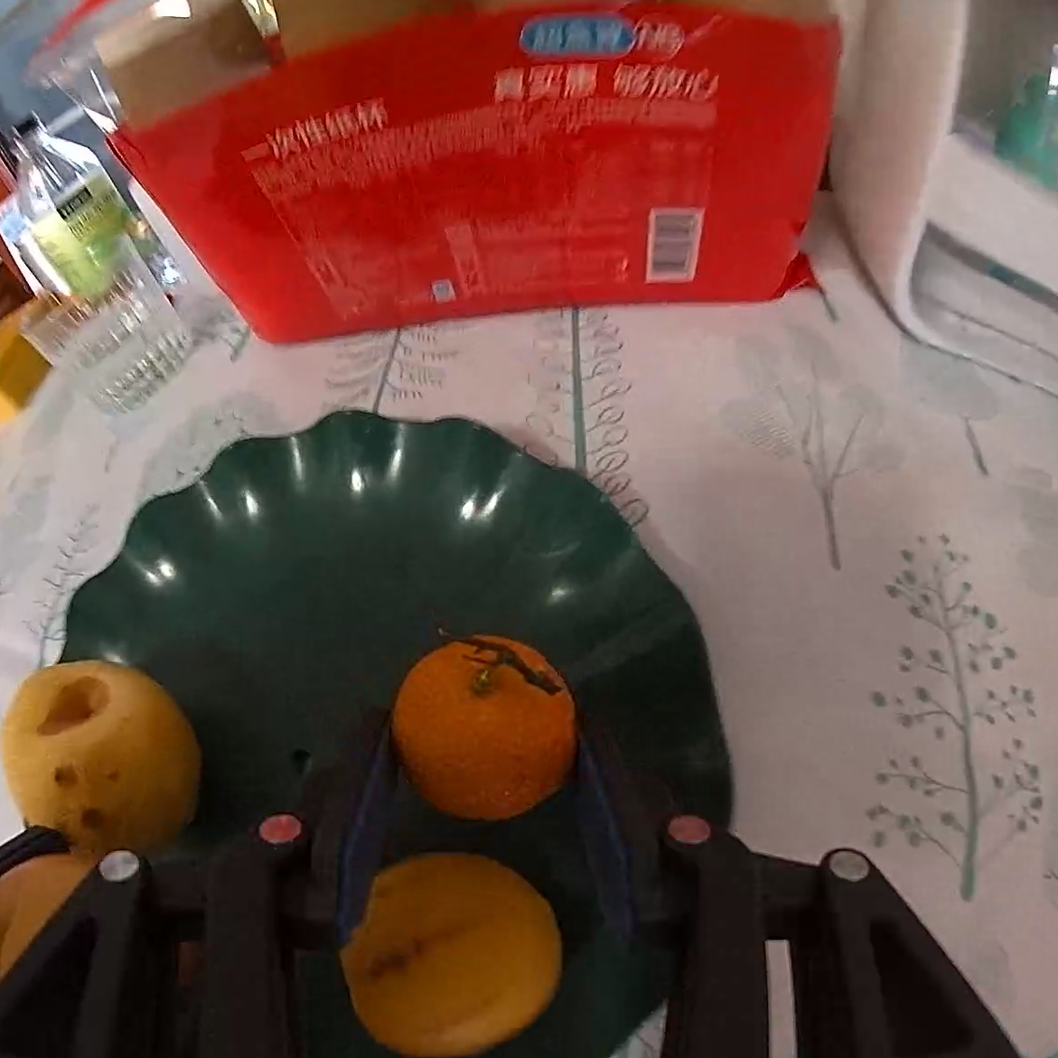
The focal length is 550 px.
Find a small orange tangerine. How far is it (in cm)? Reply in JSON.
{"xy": [485, 727], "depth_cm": 10.1}
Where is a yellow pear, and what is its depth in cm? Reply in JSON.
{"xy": [97, 763], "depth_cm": 11.7}
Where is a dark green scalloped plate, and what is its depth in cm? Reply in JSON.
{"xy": [318, 574], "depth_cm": 18.3}
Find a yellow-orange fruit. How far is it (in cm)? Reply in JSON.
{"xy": [454, 953], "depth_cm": 9.0}
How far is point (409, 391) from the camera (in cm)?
22.4
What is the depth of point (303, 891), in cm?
6.9
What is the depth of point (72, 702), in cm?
13.3
